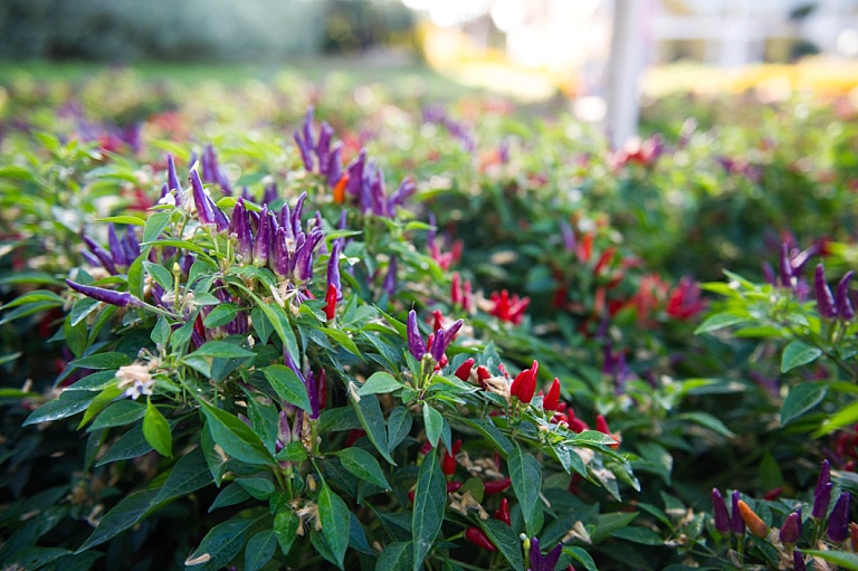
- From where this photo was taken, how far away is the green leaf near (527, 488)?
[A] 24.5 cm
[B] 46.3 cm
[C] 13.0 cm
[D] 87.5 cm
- [B]
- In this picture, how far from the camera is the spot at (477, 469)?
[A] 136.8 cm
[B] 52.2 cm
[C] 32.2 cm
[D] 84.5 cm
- [B]
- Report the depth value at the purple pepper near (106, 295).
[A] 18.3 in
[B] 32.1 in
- [A]
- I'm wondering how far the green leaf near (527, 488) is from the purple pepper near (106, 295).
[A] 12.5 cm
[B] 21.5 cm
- [B]
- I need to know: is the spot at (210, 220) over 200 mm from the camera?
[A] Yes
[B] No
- [A]
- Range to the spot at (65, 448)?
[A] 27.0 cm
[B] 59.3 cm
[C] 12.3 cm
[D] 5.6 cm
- [B]
